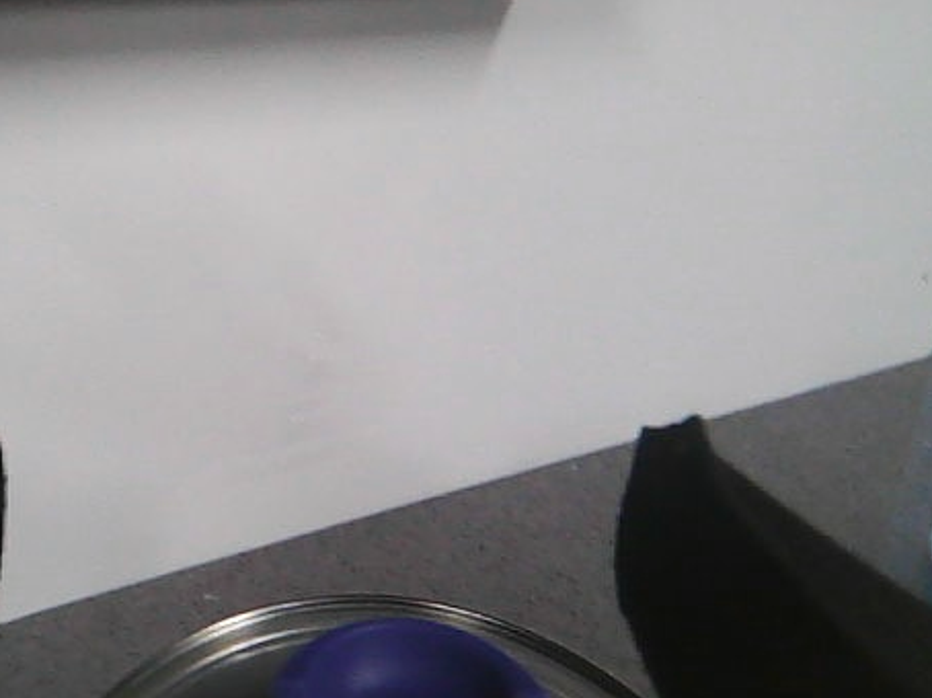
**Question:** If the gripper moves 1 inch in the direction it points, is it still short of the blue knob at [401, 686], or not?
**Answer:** Yep.

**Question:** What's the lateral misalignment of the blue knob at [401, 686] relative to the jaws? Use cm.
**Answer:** From here, 1.7 centimetres right.

